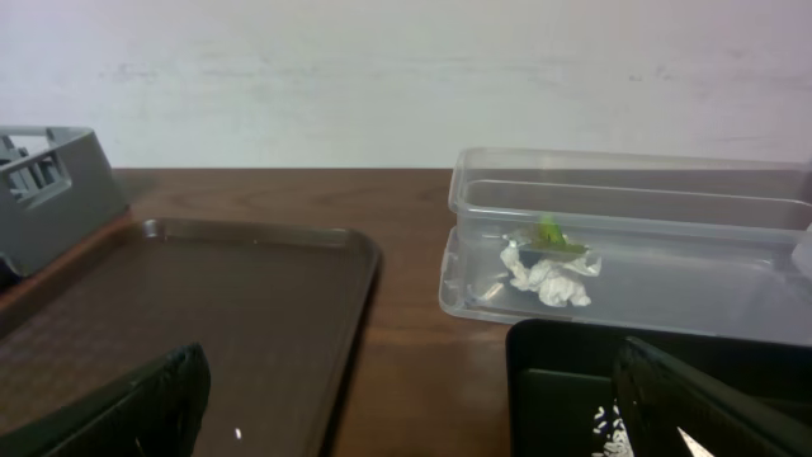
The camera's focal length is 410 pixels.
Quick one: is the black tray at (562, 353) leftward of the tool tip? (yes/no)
no
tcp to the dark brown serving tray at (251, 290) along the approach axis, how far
24.4 cm
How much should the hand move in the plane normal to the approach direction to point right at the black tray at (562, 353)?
right by 11.1 cm, down by 12.8 cm
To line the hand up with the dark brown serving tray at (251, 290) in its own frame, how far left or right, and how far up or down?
left by 13.8 cm, down by 13.6 cm
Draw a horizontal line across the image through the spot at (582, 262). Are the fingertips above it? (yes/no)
no
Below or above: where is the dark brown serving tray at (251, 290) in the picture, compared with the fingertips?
above
